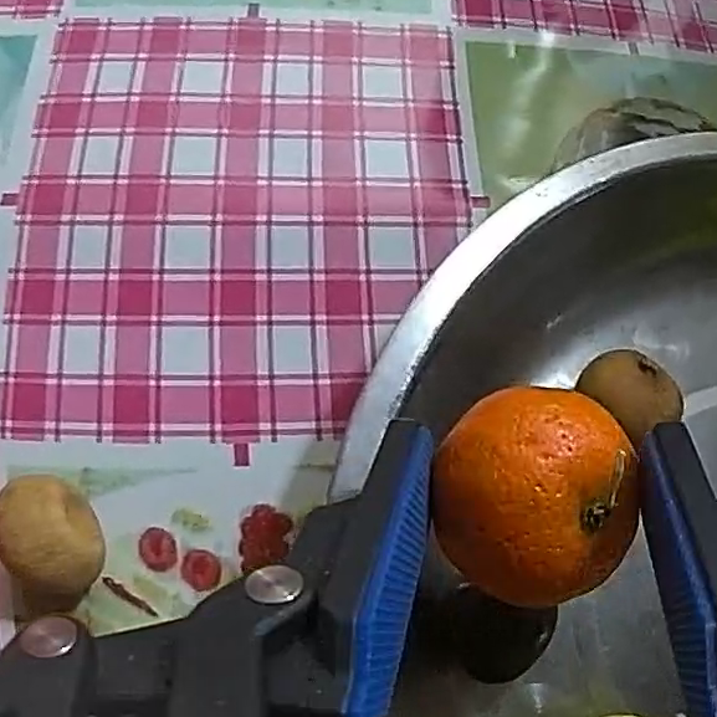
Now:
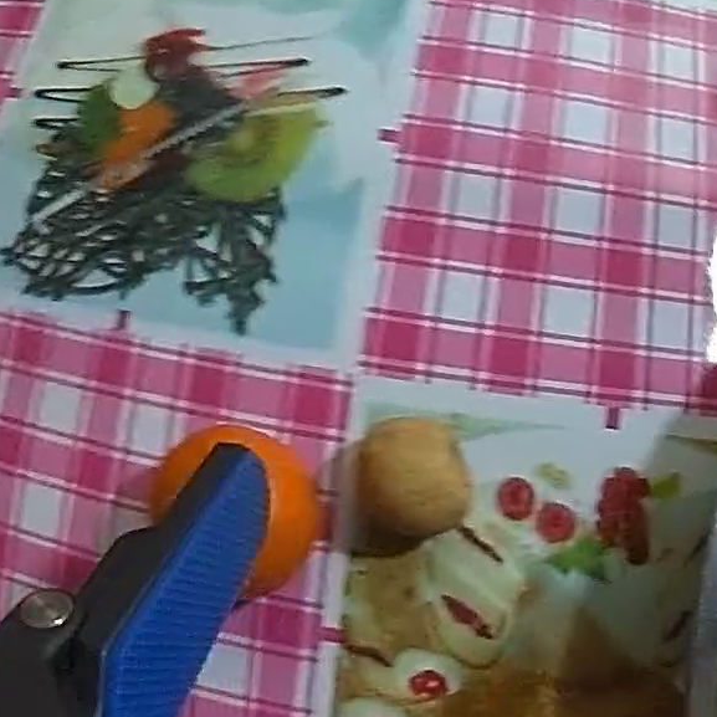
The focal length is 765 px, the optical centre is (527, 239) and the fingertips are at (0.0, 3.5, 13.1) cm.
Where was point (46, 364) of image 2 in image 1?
out of view
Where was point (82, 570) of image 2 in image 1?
out of view
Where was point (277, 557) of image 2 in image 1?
out of view
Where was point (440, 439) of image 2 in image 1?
[56, 493]
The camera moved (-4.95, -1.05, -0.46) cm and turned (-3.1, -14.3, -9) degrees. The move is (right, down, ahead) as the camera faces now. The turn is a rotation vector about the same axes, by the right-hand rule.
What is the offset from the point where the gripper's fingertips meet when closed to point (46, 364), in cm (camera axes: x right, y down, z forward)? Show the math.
Same point in image 1: out of view, so can't triangulate
Estimated depth: about 16.4 cm
Right of the camera: about -12.2 cm
Down from the camera: about 3.2 cm
Offset = (right, down, depth) - fingertips = (-12.2, 3.2, 16.4) - (0.0, 3.5, 13.1) = (-12.2, -0.3, 3.3) cm
Would closing now pinch that exact spot? no
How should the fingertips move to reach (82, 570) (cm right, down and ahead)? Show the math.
Same point in image 1: out of view, so can't triangulate
Estimated depth: about 14.8 cm
Right of the camera: about -10.7 cm
Down from the camera: about 7.9 cm
Offset = (right, down, depth) - fingertips = (-10.7, 7.9, 14.8) - (0.0, 3.5, 13.1) = (-10.7, 4.4, 1.7) cm
Would closing now pinch that exact spot? no
